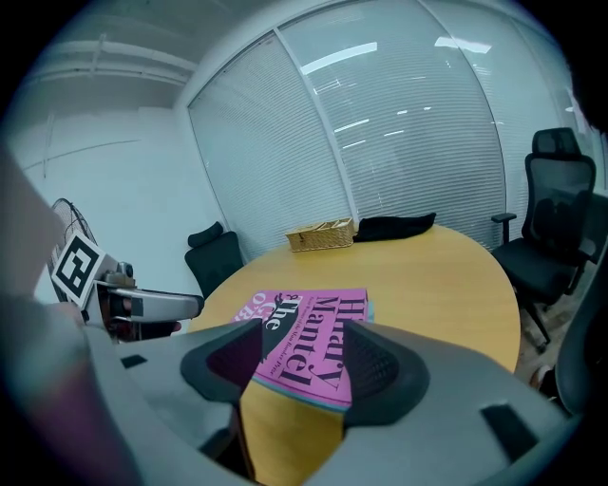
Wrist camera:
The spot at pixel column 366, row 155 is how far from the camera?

~0.676 m.

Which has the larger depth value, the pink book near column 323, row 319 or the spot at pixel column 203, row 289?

The spot at pixel column 203, row 289.

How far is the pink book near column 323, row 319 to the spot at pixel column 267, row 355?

~0.088 m.

